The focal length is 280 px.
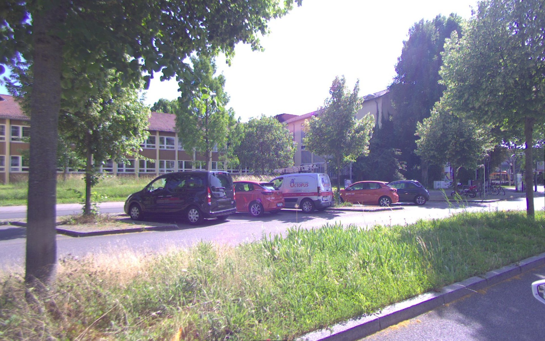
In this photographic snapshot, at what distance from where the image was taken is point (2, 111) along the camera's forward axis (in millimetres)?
34515

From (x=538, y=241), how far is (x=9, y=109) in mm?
50393

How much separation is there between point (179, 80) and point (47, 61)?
114 centimetres

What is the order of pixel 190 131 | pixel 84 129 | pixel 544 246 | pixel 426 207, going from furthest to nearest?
1. pixel 190 131
2. pixel 426 207
3. pixel 84 129
4. pixel 544 246

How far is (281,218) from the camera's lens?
10.1 m

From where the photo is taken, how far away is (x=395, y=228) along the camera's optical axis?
6.56 m

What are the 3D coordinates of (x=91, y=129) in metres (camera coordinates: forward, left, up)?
(9.21, 6.03, 1.38)

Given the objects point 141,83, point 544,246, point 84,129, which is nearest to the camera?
point 141,83

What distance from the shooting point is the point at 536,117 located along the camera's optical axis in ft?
26.3

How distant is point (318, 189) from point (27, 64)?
34.9ft

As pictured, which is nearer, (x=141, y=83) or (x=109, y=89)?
(x=109, y=89)

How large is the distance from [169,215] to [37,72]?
870 cm

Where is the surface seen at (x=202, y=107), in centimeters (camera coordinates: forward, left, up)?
(453, 117, 101)

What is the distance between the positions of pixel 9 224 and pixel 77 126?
4.10 m

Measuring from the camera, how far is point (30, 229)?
26.4ft

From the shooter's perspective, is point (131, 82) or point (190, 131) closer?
point (131, 82)

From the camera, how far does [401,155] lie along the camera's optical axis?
4116cm

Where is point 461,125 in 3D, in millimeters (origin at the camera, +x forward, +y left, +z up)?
(19307, -12929, 3136)

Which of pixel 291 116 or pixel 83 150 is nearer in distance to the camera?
pixel 83 150

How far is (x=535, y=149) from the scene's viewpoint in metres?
69.5

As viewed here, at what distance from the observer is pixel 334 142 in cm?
1508

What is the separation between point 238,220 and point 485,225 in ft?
23.3

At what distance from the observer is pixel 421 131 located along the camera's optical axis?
20.8m
